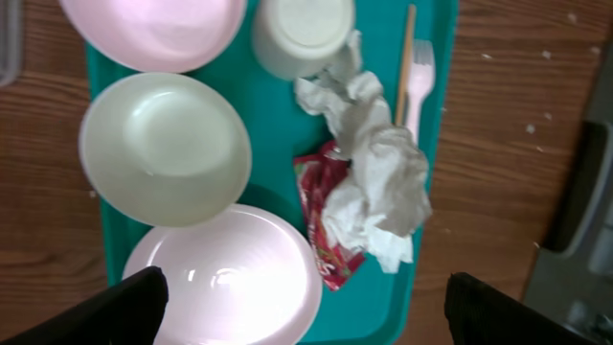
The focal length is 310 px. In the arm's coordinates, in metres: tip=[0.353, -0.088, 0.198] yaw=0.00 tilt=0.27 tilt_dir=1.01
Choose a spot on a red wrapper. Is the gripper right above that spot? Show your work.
Red wrapper: pixel (320, 168)
Spot straight below the gripper: (275, 158)
Error right in the image ≈ 0.038 m
Error up in the image ≈ -0.004 m
Image right, in the arm's axes = (cos(yaw), sin(yaw)) = (cos(0.00), sin(0.00)) = (1.000, 0.000)
Image up, in the arm's axes = (-sin(yaw), cos(yaw)) = (0.000, 1.000)
Move = error right × image right + error up × image up = 0.038 × (1.000, 0.000) + (-0.004) × (0.000, 1.000) = (0.038, -0.004) m
Target = tip + move = (0.353, -0.088) + (0.038, -0.004) = (0.391, -0.092) m
Length of the move = √(0.038² + (-0.004)²) = 0.038 m
Lined up (within 0.02 m)? 0.038 ≥ 0.02, so no
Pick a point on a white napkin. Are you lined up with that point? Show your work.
White napkin: pixel (377, 207)
Spot straight below the gripper: (275, 158)
Error right in the image ≈ 0.077 m
Error up in the image ≈ -0.027 m
Image right, in the arm's axes = (cos(yaw), sin(yaw)) = (cos(0.00), sin(0.00)) = (1.000, 0.000)
Image up, in the arm's axes = (-sin(yaw), cos(yaw)) = (0.000, 1.000)
Move = error right × image right + error up × image up = 0.077 × (1.000, 0.000) + (-0.027) × (0.000, 1.000) = (0.077, -0.027) m
Target = tip + move = (0.353, -0.088) + (0.077, -0.027) = (0.430, -0.115) m
Length of the move = √(0.077² + (-0.027)²) = 0.082 m
Lined up (within 0.02 m)? 0.082 ≥ 0.02, so no
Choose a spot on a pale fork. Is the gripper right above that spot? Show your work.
Pale fork: pixel (420, 86)
Spot straight below the gripper: (275, 158)
Error right in the image ≈ 0.133 m
Error up in the image ≈ 0.068 m
Image right, in the arm's axes = (cos(yaw), sin(yaw)) = (cos(0.00), sin(0.00)) = (1.000, 0.000)
Image up, in the arm's axes = (-sin(yaw), cos(yaw)) = (0.000, 1.000)
Move = error right × image right + error up × image up = 0.133 × (1.000, 0.000) + 0.068 × (0.000, 1.000) = (0.133, 0.068) m
Target = tip + move = (0.353, -0.088) + (0.133, 0.068) = (0.486, -0.020) m
Length of the move = √(0.133² + 0.068²) = 0.149 m
Lined up (within 0.02 m)? 0.149 ≥ 0.02, so no
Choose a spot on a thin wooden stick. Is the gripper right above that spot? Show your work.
Thin wooden stick: pixel (405, 70)
Spot straight below the gripper: (275, 158)
Error right in the image ≈ 0.119 m
Error up in the image ≈ 0.083 m
Image right, in the arm's axes = (cos(yaw), sin(yaw)) = (cos(0.00), sin(0.00)) = (1.000, 0.000)
Image up, in the arm's axes = (-sin(yaw), cos(yaw)) = (0.000, 1.000)
Move = error right × image right + error up × image up = 0.119 × (1.000, 0.000) + 0.083 × (0.000, 1.000) = (0.119, 0.083) m
Target = tip + move = (0.353, -0.088) + (0.119, 0.083) = (0.472, -0.005) m
Length of the move = √(0.119² + 0.083²) = 0.145 m
Lined up (within 0.02 m)? 0.145 ≥ 0.02, so no
